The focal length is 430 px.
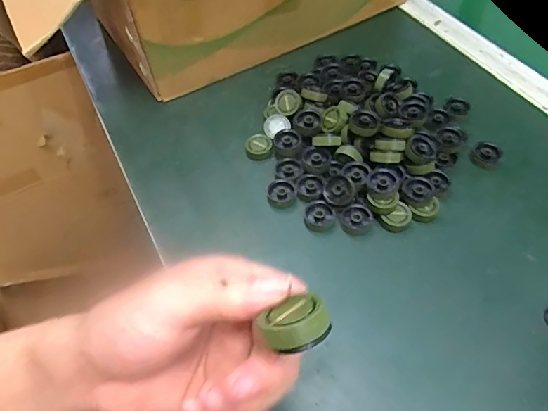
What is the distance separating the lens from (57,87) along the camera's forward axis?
716 mm

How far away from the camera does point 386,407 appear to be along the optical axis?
0.278 metres

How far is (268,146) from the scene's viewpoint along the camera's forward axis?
0.410m

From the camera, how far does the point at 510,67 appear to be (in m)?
0.475

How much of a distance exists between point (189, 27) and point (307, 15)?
138mm

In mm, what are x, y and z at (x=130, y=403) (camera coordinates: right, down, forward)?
(-67, 92, 199)

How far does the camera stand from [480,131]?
41.5 cm

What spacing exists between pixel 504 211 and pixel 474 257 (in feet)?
0.189

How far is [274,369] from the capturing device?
0.545 ft

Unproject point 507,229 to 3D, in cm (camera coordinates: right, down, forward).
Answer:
(19.6, 2.0, 35.9)

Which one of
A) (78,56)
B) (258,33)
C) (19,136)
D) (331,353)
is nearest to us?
(331,353)

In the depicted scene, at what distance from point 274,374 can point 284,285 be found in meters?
0.034

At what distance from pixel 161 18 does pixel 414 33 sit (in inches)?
12.12

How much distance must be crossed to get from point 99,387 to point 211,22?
13.60 inches

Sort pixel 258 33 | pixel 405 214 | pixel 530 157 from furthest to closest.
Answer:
pixel 258 33 > pixel 530 157 > pixel 405 214

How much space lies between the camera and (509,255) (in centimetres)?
34.5

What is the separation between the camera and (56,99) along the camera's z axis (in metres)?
0.730

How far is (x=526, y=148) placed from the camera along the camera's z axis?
406mm

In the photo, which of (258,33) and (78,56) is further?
(78,56)

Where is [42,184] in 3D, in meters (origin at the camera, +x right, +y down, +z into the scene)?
(-0.446, -0.040, 0.827)

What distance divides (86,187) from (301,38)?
1.899 ft

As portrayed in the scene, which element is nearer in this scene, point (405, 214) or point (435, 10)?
point (405, 214)

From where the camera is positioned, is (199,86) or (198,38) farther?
(199,86)
